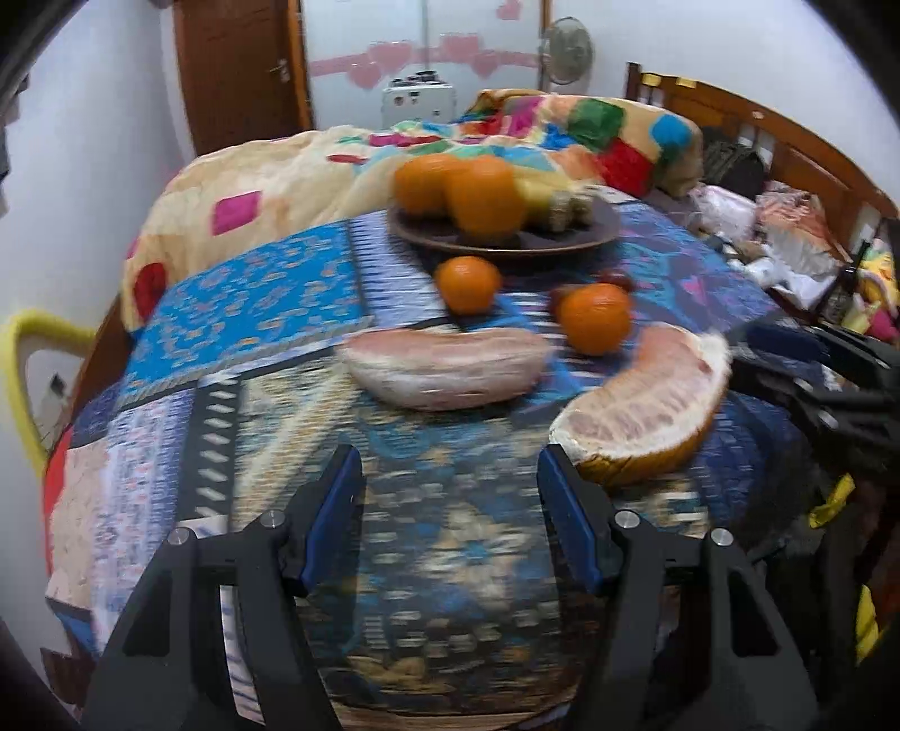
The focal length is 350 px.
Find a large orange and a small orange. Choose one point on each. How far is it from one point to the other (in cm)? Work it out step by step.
Large orange: pixel (485, 201), depth ≈ 19.9 cm
Small orange: pixel (467, 283), depth ≈ 17.6 cm
Gap in the image plane ≈ 6.1 cm
Depth gap = 19.9 - 17.6 = 2.3 cm
Distance = √(gap in the image plane² + depth gap²) = √(6.1² + 2.3²) = 6.5 cm
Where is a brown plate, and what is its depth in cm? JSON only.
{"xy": [607, 224], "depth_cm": 24.2}
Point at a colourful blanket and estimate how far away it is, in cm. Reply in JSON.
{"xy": [245, 196], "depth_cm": 45.3}
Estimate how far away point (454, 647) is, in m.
0.08
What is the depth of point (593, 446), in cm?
10.7
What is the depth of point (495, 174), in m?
0.20
